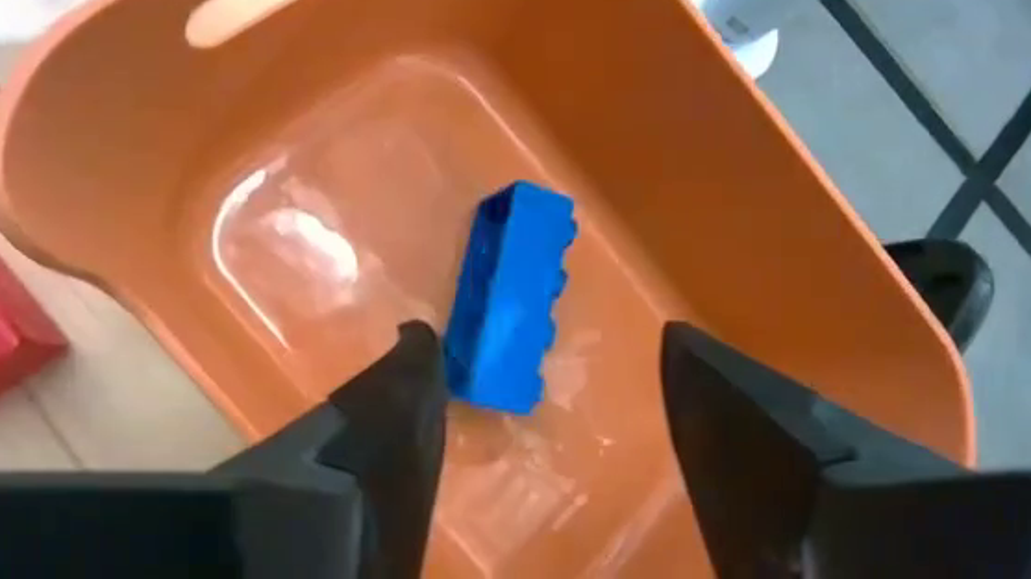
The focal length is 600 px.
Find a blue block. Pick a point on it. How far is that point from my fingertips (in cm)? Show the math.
Where the fingertips would meet: pixel (552, 354), depth: about 10.9 cm
Blue block: pixel (513, 291), depth: about 17.2 cm
Ahead = object depth - fingertip depth = 17.2 - 10.9 = 6.3 cm
Right of the fingertips: about -0.5 cm
Down from the fingertips: about -0.7 cm
Distance = sqrt(ahead^2 + right^2 + down^2) = sqrt(6.3^2 + (-0.5)^2 + (-0.7)^2) = 6.4 cm
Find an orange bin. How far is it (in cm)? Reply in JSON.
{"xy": [763, 154], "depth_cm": 16.1}
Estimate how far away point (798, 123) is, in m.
1.380
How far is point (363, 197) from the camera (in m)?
0.192
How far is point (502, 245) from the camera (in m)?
0.174
